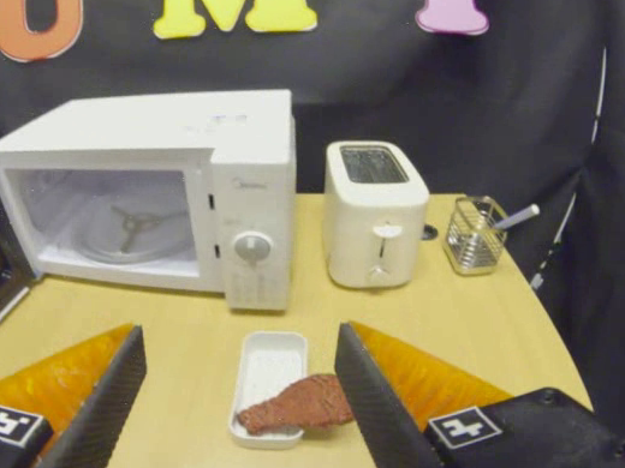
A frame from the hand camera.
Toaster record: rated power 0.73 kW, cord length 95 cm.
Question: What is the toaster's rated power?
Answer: The toaster's rated power is 0.73 kW.

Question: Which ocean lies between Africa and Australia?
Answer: The Indian Ocean lies between Africa and Australia.

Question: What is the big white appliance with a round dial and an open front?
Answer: A microwave oven

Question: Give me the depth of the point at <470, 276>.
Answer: The point at <470, 276> sits about 60.1 cm away.

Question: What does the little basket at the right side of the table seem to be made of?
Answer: Metal wire

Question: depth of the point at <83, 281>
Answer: Somewhere near 53.2 cm.

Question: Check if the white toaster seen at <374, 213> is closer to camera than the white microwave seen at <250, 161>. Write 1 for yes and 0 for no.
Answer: 0

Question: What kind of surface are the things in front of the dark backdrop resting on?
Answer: They are resting on a light, wood-coloured tabletop.

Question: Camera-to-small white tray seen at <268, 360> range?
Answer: The small white tray seen at <268, 360> sits about 42.7 cm away.

